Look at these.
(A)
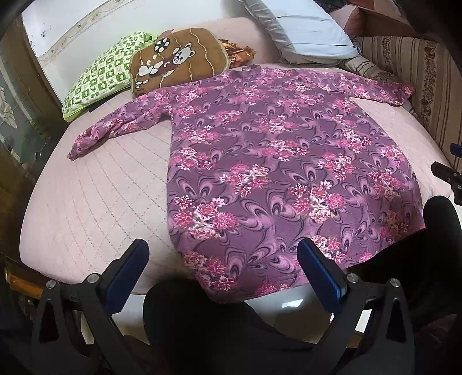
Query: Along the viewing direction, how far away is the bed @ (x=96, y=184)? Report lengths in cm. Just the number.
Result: 29.5
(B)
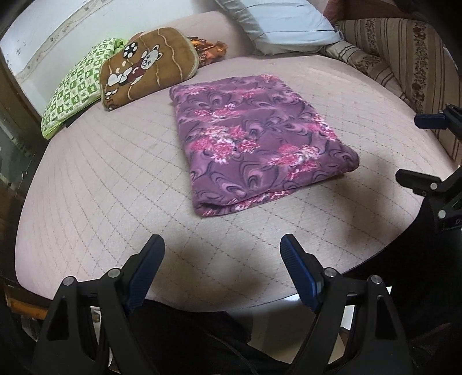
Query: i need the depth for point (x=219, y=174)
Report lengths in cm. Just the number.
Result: 19.6
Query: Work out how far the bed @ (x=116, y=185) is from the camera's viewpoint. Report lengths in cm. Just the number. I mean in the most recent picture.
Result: 27.2
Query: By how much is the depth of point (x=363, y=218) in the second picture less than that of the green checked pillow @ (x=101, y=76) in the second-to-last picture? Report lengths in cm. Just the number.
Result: 31.6
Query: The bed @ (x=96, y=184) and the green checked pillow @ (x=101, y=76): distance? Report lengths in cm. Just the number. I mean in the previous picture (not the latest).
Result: 54.2
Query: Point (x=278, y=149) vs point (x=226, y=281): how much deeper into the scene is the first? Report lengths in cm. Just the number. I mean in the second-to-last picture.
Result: 9.0
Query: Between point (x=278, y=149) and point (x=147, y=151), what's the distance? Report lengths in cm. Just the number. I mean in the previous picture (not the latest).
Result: 24.4
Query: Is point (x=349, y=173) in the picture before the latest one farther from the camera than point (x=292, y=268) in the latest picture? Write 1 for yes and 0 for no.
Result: 1
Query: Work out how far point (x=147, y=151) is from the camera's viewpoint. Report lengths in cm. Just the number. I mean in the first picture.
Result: 32.5
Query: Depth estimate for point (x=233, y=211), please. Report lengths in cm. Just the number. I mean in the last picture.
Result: 20.4
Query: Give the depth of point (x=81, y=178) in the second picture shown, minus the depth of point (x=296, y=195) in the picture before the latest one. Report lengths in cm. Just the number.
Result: 9.9
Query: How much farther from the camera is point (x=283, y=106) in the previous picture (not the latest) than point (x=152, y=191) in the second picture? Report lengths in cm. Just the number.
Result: 8.5
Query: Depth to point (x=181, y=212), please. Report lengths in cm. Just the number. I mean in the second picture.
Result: 22.1
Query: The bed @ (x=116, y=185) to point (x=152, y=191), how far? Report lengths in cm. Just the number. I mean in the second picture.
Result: 8.8
